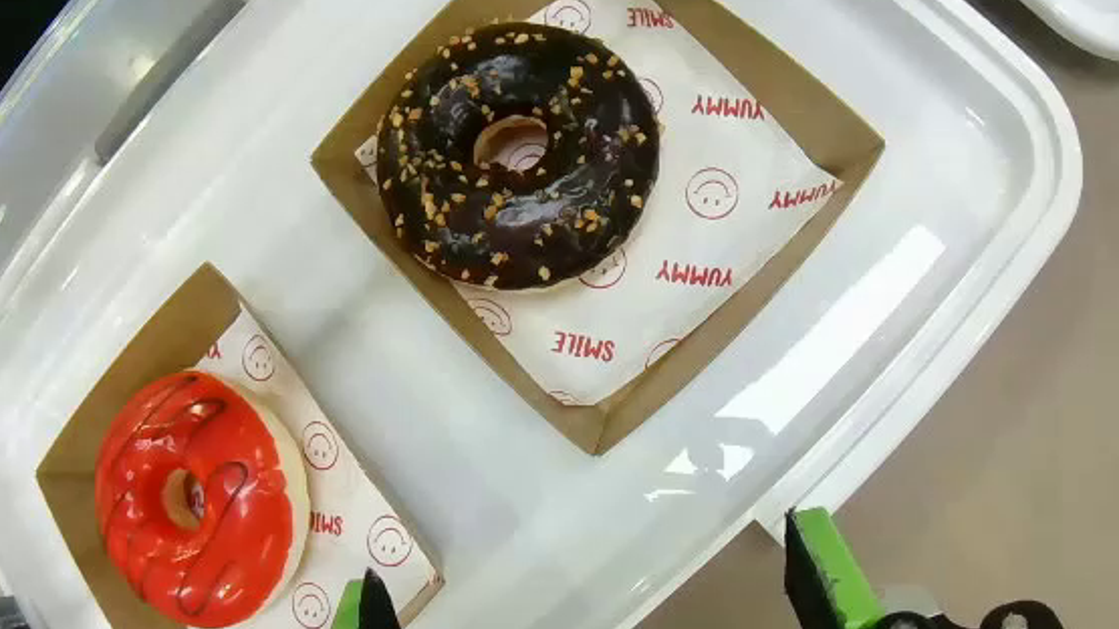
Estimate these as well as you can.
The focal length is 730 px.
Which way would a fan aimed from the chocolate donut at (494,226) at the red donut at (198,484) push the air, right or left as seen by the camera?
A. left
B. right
A.
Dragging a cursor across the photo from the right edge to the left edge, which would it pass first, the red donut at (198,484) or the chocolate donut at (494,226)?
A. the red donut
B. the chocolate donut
B.
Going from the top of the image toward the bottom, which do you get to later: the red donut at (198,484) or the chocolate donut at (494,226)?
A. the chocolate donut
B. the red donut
B.
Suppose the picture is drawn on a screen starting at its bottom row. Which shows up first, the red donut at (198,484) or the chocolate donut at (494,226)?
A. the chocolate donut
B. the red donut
B.
